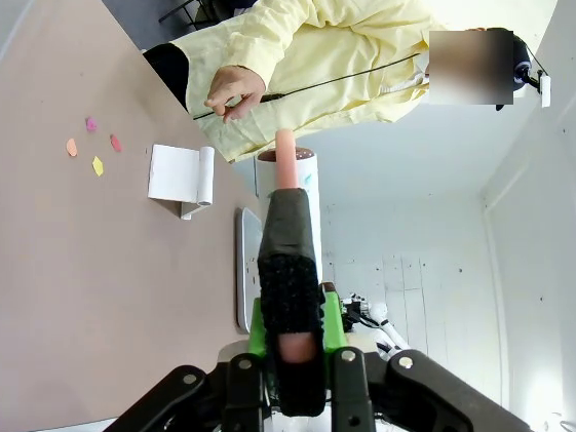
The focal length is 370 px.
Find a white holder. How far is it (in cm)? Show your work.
Location: (182, 171)
Edge pixels: (149, 181), (213, 183)
Apparent size = sqrt((213 - 149)**2 + (183 - 181)**2) = 64 px
True size ~ 11.3 cm
Depth = focal length * true size / apparent size = 370 * 11.3 / 64 = 65.3 cm
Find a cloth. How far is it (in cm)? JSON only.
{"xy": [316, 30], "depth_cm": 82.1}
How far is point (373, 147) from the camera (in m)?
3.368
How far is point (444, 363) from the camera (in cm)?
358.9
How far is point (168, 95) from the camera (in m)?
0.693
